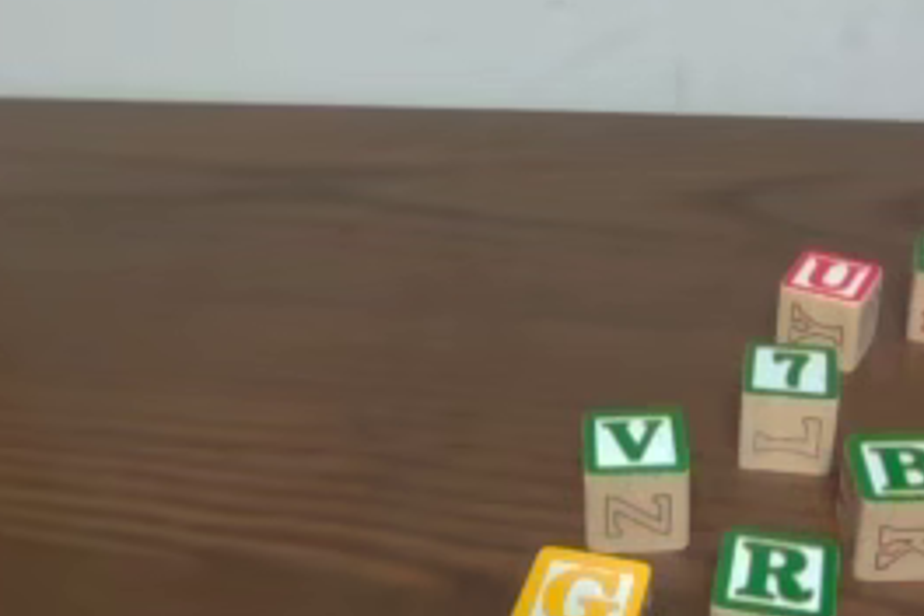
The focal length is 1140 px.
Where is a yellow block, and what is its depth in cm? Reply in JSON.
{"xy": [582, 596], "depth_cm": 28.4}
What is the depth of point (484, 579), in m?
0.332
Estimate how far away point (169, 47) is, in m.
0.655
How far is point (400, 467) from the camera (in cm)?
37.5
